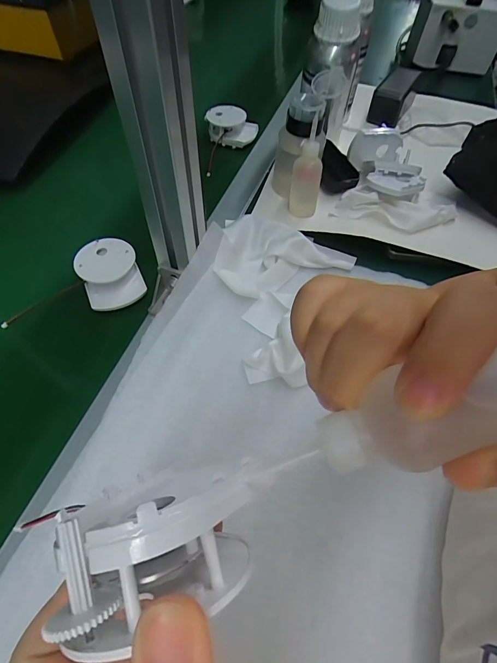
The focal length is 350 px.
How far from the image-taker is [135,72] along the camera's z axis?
23.0 centimetres

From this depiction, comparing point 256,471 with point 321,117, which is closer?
point 256,471

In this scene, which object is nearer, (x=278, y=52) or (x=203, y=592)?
(x=203, y=592)

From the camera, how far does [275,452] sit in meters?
0.299

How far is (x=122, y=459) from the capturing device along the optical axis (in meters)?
0.284

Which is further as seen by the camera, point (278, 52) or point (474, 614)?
point (278, 52)

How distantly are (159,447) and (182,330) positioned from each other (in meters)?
0.108

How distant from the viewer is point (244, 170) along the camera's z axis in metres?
0.549

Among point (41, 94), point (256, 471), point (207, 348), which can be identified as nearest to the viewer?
point (256, 471)

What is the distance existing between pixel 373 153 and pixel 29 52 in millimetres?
679

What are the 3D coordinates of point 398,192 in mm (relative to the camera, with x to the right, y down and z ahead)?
(194, -179, 452)

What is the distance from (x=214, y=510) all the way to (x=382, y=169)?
50.6cm

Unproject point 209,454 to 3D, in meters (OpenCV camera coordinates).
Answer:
(-0.033, 0.104, 0.297)

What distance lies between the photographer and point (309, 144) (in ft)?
1.383

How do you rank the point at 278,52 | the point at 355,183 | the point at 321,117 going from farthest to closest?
the point at 278,52
the point at 355,183
the point at 321,117

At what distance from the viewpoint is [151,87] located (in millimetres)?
231

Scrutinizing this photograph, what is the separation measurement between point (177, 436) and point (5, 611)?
154 millimetres

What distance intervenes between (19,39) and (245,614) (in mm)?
954

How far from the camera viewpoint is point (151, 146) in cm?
26.6

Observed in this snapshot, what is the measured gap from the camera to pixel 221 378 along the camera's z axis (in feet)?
1.084

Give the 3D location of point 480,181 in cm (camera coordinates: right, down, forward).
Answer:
(32.2, -20.8, 48.6)

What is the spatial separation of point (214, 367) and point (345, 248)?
230 millimetres

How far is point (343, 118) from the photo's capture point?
65.1 centimetres
